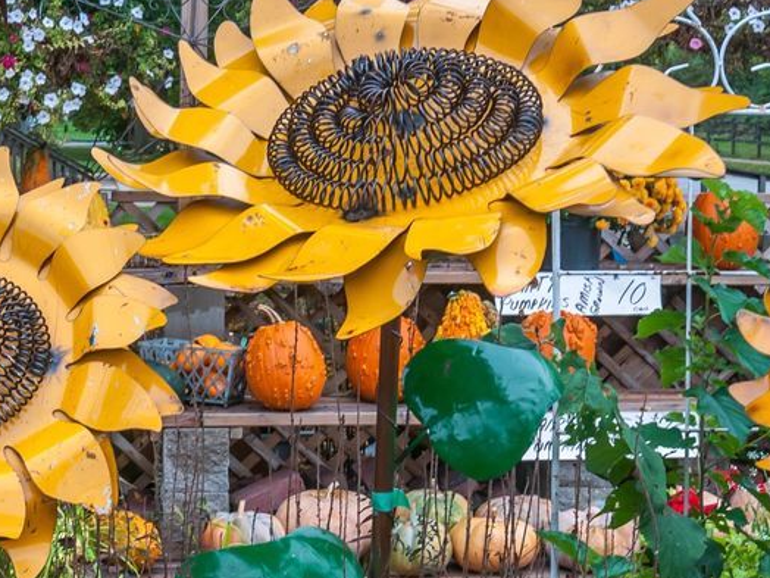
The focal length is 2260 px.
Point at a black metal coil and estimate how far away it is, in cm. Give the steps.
Location: (404, 131)
Endpoints: (269, 159), (542, 102)
Size in pixels = √((542 - 269)² + (159 - 102)²) = 279 px
Physical size ≈ 26.5 cm
Distance from the camera = focal length · physical size / size in pixels = 2260 · 26.5 / 279 = 214.7 cm
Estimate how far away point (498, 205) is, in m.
2.066
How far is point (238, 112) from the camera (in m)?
2.260
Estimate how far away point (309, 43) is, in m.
2.279
